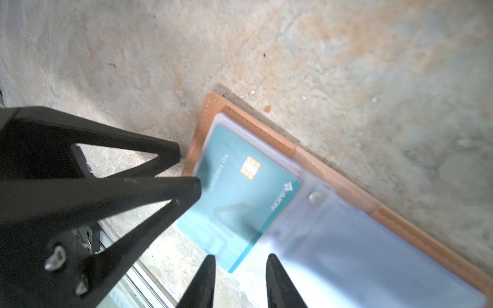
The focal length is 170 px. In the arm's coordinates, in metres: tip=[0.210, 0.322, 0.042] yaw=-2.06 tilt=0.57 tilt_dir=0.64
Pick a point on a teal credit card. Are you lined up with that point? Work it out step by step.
Teal credit card: pixel (249, 187)
Going straight down, the gripper lands at: (251, 243)
Error right in the picture: about -0.002 m
Error up in the picture: about 0.035 m
Picture right, in the arm's axes = (cos(yaw), sin(yaw)) = (cos(-2.06), sin(-2.06)) = (-0.470, -0.883)
Picture up, in the arm's axes = (-sin(yaw), cos(yaw)) = (0.883, -0.470)
Move = error right * picture right + error up * picture up = -0.002 * (-0.470, -0.883) + 0.035 * (0.883, -0.470) = (0.032, -0.015) m
New position = tip + move = (0.210, 0.322) + (0.032, -0.015) = (0.242, 0.307) m
Distance to move = sqrt(0.032^2 + (-0.015)^2) = 0.035 m
Lined up (within 0.02 m)? 0.035 >= 0.02, so no
